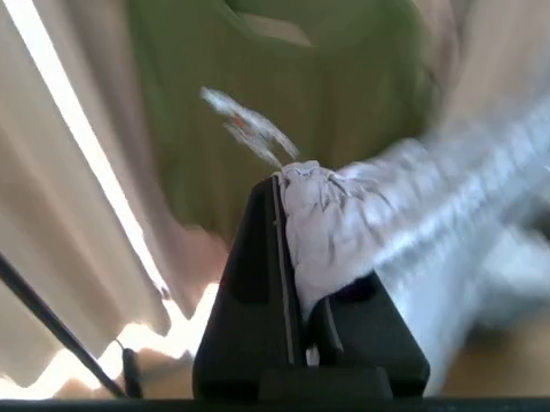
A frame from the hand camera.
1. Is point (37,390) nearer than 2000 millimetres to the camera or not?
Yes
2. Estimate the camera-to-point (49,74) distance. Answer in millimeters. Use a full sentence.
The range from the camera to point (49,74) is 524 millimetres.
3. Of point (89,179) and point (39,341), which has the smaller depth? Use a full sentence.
Of point (89,179) and point (39,341), the camera is closer to point (89,179).
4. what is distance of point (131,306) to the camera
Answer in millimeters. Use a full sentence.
The camera sees point (131,306) at a depth of 976 millimetres.
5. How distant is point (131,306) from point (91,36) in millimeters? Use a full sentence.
The direct distance between point (91,36) and point (131,306) works out to 696 millimetres.
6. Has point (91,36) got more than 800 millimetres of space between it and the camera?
No
